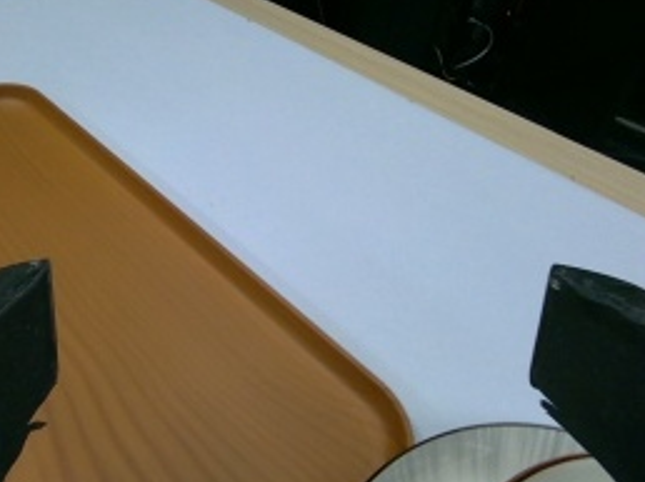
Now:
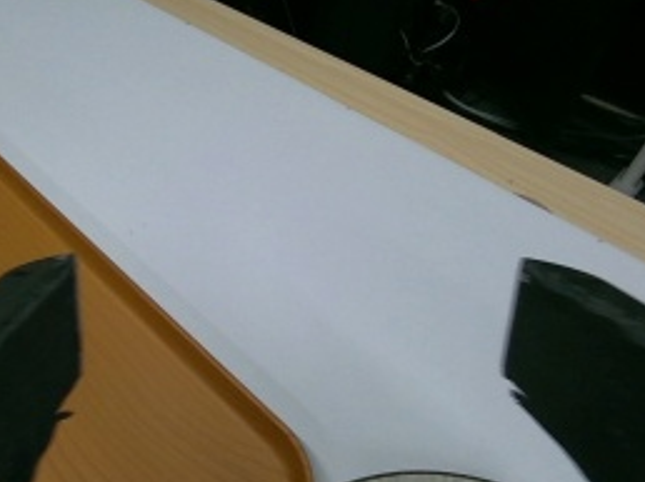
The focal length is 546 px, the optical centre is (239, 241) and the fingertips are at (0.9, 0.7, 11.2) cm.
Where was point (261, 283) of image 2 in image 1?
[340, 256]
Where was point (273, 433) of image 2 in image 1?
[369, 389]
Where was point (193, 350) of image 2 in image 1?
[285, 310]
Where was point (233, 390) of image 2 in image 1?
[327, 348]
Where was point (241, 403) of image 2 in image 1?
[334, 361]
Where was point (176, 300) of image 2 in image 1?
[260, 268]
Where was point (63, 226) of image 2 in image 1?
[149, 194]
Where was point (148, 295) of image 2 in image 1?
[238, 259]
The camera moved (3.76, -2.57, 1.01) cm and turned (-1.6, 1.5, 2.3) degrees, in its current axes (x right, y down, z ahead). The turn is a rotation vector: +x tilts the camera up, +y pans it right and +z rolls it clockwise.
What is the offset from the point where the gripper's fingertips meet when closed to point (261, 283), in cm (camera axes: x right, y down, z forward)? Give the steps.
Same point in image 1: (340, 256)
Lens distortion: small
With the camera's turn undone = (340, 256) rotated by (1.6, -1.5, -2.3) degrees = (325, 237)
Parallax in x = 325 - 261 = 64 px
Pixels from centre = 325 - 239 = 86 px
Depth = (focal length * move right - pixels from centre * move ahead) / parallax = (546 * 3.76 - 86 * 1.01) / 64 = (2052.96 - 86.86) / 64 = 1966.1 / 64 = 30.7 cm
Right of the camera = (x - centre x) * depth / focal length = (261 - 239) * 30.7 / 546 = 1.2 cm
Down from the camera = (y - centre y) * depth / focal length = (283 - 241) * 30.7 / 546 = 2.4 cm
From the fingertips = (right, down, depth) - fingertips = (1.2, 2.4, 30.7) - (0.9, 0.7, 11.2) = (0.3, 1.7, 19.5) cm
Between the fingers? no
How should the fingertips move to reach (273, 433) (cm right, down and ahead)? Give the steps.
Same point in image 1: (369, 389)
Lens distortion: small
With the camera's turn undone = (369, 389) rotated by (1.6, -1.5, -2.3) degrees = (359, 367)
Parallax in x = 359 - 273 = 86 px
Pixels from centre = 359 - 239 = 120 px
Depth = (focal length * move right - pixels from centre * move ahead) / parallax = (546 * 3.76 - 120 * 1.01) / 86 = (2052.96 - 121.2) / 86 = 1931.76 / 86 = 22.5 cm
Right of the camera = (x - centre x) * depth / focal length = (273 - 239) * 22.5 / 546 = 1.4 cm
Down from the camera = (y - centre y) * depth / focal length = (433 - 241) * 22.5 / 546 = 7.9 cm
From the fingertips = (right, down, depth) - fingertips = (1.4, 7.9, 22.5) - (0.9, 0.7, 11.2) = (0.5, 7.2, 11.3) cm
Between the fingers? no
